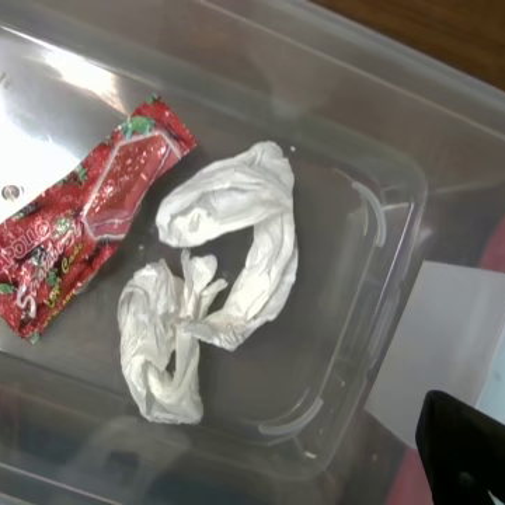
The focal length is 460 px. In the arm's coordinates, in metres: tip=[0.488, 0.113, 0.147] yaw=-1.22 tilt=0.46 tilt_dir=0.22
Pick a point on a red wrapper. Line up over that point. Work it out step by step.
Red wrapper: at (30, 264)
Spot straight below the gripper: (182, 324)
Offset right in the picture ≈ -0.076 m
Offset up in the picture ≈ 0.029 m
Picture right, in the arm's axes = (cos(yaw), sin(yaw)) = (cos(-1.22), sin(-1.22)) = (0.344, -0.939)
Picture up, in the arm's axes = (-sin(yaw), cos(yaw)) = (0.939, 0.344)
Move = offset right × picture right + offset up × picture up = -0.076 × (0.344, -0.939) + 0.029 × (0.939, 0.344) = (0.001, 0.081) m
Target = tip + move = (0.488, 0.113) + (0.001, 0.081) = (0.489, 0.194) m
Distance to move = √(0.001² + 0.081²) = 0.081 m
Lined up before moving (within 0.02 m)? 0.081 ≥ 0.02, so no
